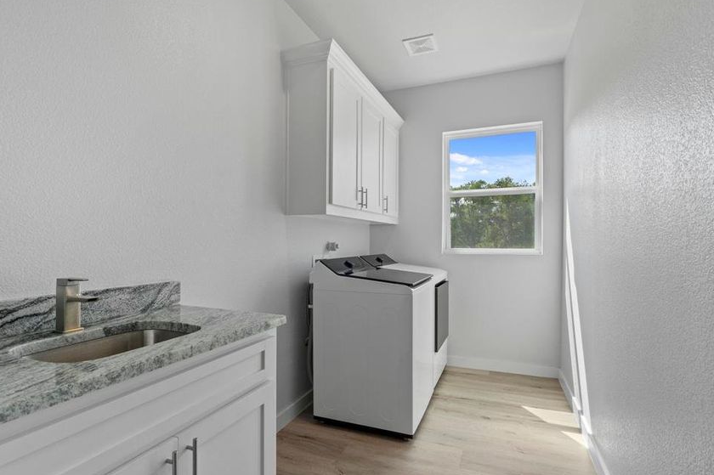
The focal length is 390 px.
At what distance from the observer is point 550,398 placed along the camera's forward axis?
9.37 feet

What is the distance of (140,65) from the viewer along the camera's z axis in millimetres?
1551

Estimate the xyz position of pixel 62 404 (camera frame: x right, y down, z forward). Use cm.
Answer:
(-56, 32, 74)

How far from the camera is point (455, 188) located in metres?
3.67

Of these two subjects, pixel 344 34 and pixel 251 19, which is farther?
pixel 344 34

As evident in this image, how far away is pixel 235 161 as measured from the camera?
80.7 inches

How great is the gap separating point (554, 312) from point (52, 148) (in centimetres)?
345

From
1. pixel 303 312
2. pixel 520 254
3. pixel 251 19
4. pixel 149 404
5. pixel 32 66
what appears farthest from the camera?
pixel 520 254

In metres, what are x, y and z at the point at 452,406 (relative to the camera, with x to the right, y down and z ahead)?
(0.68, 1.19, 2.71)

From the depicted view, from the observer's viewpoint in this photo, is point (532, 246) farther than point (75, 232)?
Yes

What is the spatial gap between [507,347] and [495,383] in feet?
1.31

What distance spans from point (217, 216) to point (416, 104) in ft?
8.21

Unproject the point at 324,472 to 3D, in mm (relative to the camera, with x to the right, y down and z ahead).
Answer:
(-165, 1192, 1948)

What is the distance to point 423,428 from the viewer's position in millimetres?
2397

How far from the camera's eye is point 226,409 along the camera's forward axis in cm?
113

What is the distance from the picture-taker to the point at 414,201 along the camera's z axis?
3.74 m

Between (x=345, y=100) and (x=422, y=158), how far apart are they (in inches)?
53.4

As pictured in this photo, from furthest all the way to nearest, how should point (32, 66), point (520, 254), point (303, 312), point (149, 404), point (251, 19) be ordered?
1. point (520, 254)
2. point (303, 312)
3. point (251, 19)
4. point (32, 66)
5. point (149, 404)

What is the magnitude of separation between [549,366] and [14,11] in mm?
3837

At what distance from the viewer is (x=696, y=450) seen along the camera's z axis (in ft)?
3.21

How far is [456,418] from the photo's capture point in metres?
2.53

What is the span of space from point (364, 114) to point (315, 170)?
76 centimetres

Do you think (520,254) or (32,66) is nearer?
(32,66)
